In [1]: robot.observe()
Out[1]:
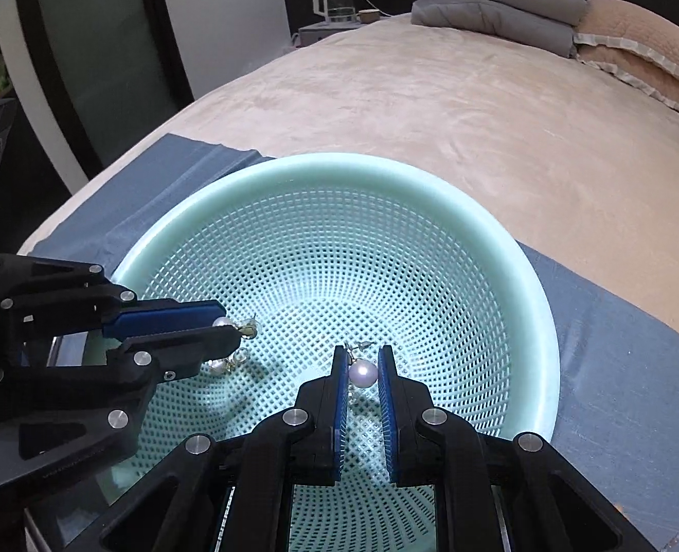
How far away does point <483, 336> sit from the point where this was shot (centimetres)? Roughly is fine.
13 cm
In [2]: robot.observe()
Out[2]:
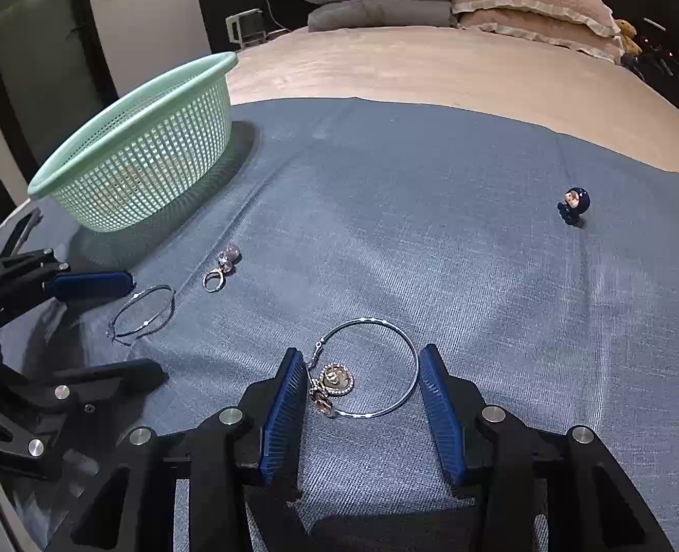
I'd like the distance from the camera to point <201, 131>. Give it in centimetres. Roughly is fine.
18 cm
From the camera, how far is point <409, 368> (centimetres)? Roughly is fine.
11 cm
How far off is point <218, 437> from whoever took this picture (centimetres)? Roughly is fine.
7 cm
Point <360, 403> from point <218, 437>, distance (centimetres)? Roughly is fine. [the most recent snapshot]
5 cm
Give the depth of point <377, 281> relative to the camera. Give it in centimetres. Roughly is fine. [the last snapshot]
13 cm
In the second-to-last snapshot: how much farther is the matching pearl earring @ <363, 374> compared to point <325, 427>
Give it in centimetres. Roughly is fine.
3 cm
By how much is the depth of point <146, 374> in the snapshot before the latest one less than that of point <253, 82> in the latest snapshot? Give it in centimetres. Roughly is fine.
33 cm
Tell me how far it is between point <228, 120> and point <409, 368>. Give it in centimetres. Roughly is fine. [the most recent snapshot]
22 cm
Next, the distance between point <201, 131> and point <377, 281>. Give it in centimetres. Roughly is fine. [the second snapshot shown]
16 cm
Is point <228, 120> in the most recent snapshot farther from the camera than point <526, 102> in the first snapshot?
no
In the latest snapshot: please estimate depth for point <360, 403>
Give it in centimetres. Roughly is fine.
10 cm
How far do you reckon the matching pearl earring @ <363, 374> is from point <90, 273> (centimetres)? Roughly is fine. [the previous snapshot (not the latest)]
13 cm
